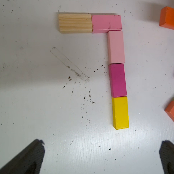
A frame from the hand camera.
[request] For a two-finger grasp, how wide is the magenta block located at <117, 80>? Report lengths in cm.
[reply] 3.1 centimeters.
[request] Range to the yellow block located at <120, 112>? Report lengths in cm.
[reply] 23.6 centimeters.
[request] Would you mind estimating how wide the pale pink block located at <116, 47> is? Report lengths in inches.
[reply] 1.3 inches.
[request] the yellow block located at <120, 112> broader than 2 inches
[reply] No.
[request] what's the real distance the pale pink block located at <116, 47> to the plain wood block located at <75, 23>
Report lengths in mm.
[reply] 87 millimeters.
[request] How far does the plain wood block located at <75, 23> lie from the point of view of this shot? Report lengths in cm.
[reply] 22.4 centimeters.
